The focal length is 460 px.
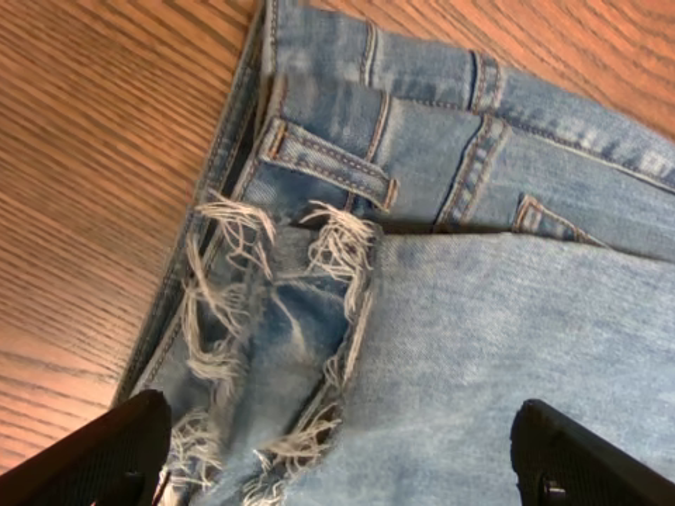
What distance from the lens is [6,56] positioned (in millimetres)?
162

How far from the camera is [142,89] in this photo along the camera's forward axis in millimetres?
171

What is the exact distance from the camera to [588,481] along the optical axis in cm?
6.7

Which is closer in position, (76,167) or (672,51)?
(76,167)

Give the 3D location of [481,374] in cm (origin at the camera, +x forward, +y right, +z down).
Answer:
(21.7, 6.9, 5.8)

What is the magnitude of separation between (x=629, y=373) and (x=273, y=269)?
7.66 inches

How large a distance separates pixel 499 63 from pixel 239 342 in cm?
16.0

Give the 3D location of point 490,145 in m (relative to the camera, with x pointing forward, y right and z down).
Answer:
(0.194, 0.065, -0.046)

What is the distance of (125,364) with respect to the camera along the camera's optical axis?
7.73 inches

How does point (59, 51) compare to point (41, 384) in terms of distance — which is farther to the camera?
point (41, 384)

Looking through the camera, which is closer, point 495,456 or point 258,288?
point 258,288

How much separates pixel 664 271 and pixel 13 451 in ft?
1.03

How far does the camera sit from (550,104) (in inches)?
7.67

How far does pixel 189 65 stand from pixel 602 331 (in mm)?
224

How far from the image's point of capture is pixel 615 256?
0.710 ft

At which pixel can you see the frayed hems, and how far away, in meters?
[342, 248], 0.192 meters

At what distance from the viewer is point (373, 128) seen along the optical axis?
18.4cm

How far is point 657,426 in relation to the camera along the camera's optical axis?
9.87 inches
